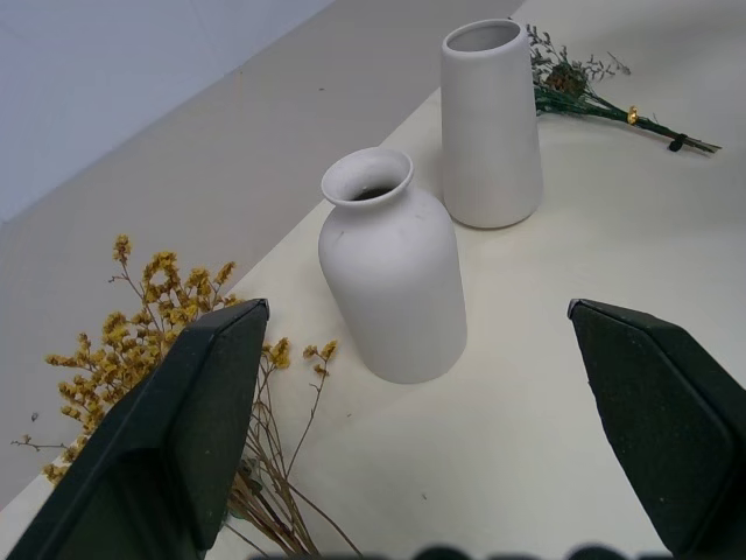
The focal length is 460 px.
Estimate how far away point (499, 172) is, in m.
0.327
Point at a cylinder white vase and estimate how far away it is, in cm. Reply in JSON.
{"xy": [387, 242], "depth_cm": 21.6}
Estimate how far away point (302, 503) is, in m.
0.265
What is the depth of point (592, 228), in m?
0.349
